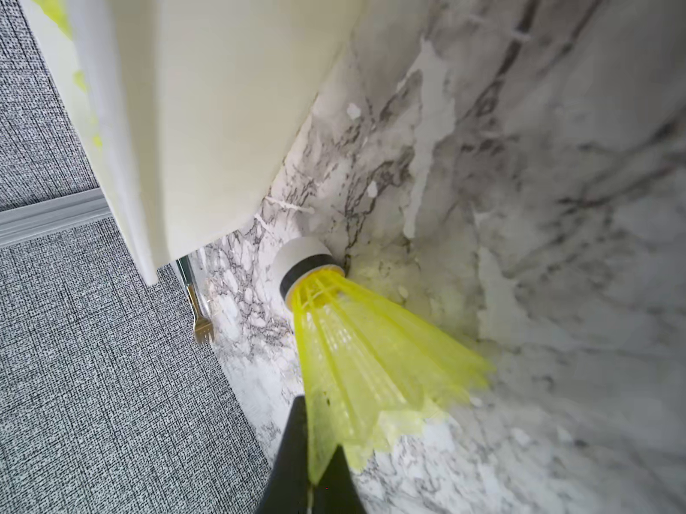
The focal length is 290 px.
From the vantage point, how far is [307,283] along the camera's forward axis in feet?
0.347

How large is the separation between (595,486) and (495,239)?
6.5 centimetres

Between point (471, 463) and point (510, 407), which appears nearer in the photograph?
point (510, 407)

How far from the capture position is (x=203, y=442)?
478 millimetres

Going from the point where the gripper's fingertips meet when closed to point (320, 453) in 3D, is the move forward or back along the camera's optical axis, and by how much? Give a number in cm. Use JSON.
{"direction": "back", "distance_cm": 2.6}

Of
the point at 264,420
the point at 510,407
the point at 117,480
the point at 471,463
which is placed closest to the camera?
the point at 510,407

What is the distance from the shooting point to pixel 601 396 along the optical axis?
75mm

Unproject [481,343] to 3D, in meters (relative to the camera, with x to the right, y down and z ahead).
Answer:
(0.040, 0.024, 0.092)

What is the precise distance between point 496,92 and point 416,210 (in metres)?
0.033

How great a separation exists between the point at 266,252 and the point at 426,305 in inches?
4.31

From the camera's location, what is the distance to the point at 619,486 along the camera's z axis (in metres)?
0.080

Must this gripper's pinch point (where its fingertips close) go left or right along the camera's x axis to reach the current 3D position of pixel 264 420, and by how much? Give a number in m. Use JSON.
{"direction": "left", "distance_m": 0.090}

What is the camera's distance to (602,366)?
7.2 cm

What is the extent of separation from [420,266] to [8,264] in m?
0.707

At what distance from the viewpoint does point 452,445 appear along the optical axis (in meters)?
0.118

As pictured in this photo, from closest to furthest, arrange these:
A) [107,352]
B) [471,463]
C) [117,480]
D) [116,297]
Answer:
[471,463] < [117,480] < [107,352] < [116,297]

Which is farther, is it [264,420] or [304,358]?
[264,420]

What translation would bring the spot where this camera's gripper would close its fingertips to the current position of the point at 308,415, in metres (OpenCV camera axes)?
(0.001, -0.006, -0.014)

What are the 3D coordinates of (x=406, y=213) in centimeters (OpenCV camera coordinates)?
(1.9, -1.3, 9.3)

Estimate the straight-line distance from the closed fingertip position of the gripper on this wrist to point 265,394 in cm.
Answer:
24.3

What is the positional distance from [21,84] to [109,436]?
50.2 centimetres

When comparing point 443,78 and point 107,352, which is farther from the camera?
point 107,352

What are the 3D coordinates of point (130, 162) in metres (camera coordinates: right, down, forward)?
(-0.045, -0.018, 0.055)

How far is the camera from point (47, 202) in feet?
1.539

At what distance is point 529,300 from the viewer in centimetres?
7.8

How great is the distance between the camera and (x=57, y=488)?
376mm
